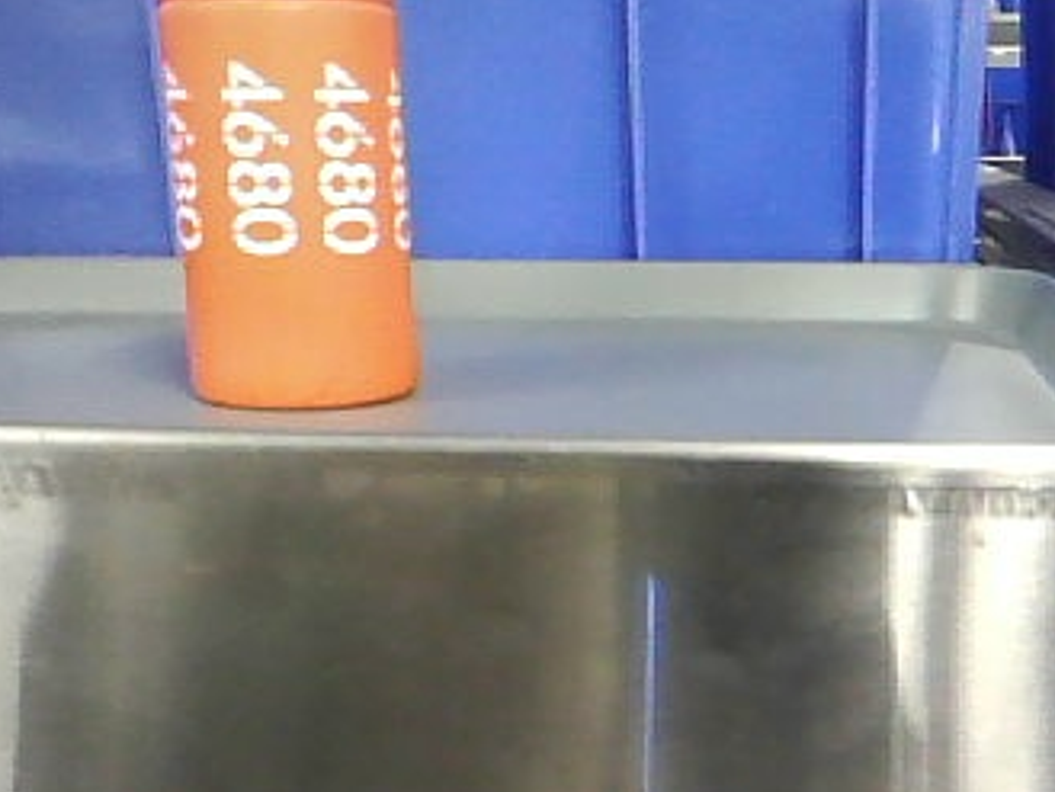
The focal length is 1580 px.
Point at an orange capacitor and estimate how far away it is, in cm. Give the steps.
Pixel: (286, 193)
Endpoints: (175, 200), (406, 185)
Span in pixels = sqrt((406 - 175)^2 + (200 - 185)^2) = 231 px
Physical span ≈ 4.5 cm
Depth = focal length * physical span / span in pixels = 1580 * 4.5 / 231 = 30.8 cm
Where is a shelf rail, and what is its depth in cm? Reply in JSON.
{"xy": [700, 652], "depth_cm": 20.7}
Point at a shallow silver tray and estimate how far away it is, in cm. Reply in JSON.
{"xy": [732, 341], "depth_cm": 41.6}
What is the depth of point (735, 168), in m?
0.462
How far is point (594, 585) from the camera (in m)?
0.201
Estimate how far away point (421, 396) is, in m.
0.346
